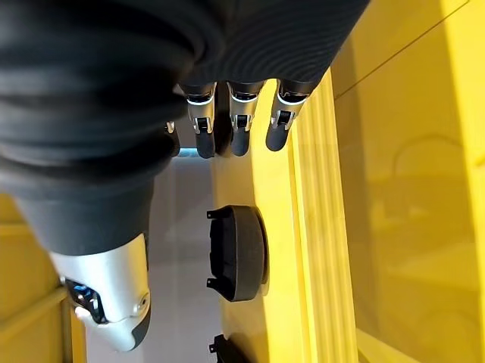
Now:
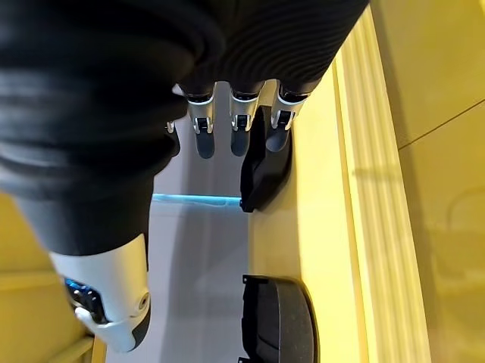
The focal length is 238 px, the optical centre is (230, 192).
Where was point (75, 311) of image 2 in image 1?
on the gripper
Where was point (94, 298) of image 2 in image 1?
on the gripper
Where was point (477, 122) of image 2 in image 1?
[414, 58]
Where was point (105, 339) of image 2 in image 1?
on the gripper
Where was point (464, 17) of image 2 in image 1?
out of view
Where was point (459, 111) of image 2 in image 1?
[400, 48]
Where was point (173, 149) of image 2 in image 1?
on the gripper
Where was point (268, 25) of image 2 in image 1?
on the gripper
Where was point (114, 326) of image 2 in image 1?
on the gripper
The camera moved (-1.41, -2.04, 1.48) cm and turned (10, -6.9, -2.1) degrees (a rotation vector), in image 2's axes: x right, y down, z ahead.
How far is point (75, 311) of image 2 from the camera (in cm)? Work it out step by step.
In image 1: it moves with the camera, so can't triangulate
Estimated depth ≈ 7.5 cm
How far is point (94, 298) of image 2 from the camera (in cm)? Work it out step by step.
In image 1: it moves with the camera, so can't triangulate
Estimated depth ≈ 7.2 cm
